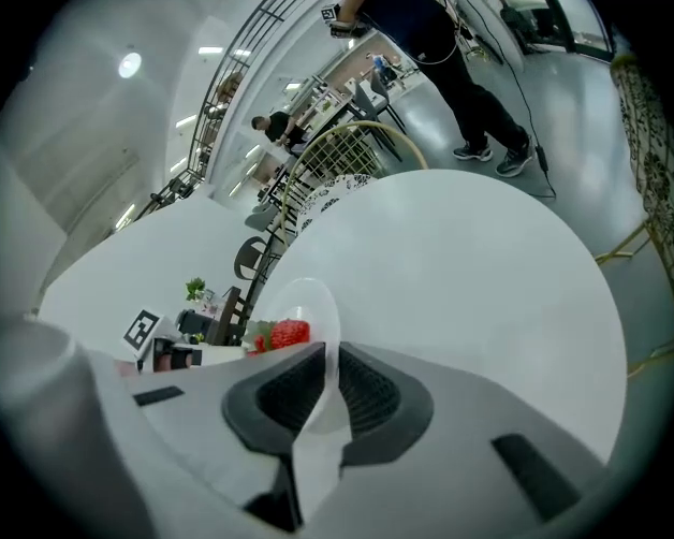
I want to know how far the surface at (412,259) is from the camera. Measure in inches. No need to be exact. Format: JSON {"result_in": 5}
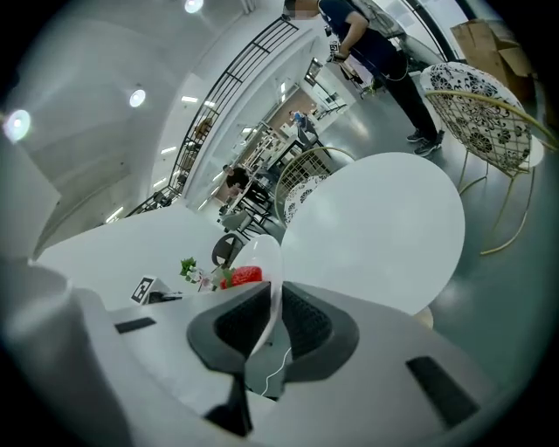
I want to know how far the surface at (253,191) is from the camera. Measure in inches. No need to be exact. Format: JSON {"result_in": 123}
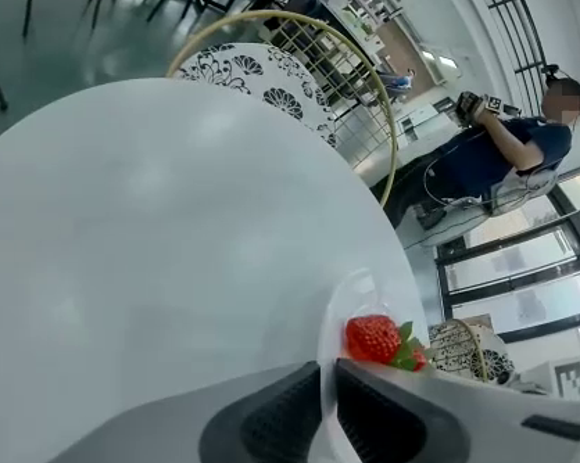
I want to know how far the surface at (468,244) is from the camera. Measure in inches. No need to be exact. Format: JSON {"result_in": 116}
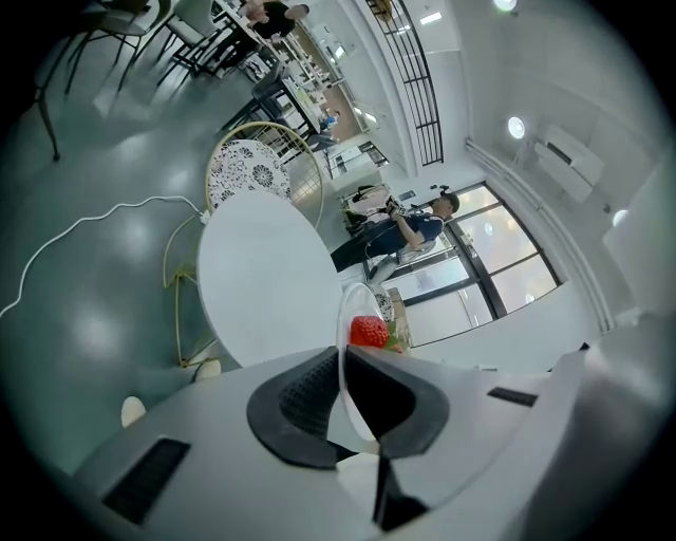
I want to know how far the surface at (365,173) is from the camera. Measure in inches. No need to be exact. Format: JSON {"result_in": 187}
